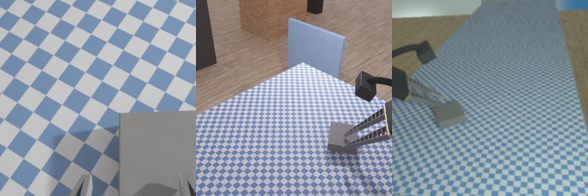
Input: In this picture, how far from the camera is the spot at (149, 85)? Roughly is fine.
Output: 176 millimeters
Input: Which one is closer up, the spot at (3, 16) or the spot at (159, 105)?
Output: The spot at (159, 105)
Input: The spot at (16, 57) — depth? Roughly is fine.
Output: 200 millimeters
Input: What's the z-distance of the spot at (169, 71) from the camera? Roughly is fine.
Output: 177 millimeters
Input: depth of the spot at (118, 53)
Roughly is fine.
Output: 188 millimeters
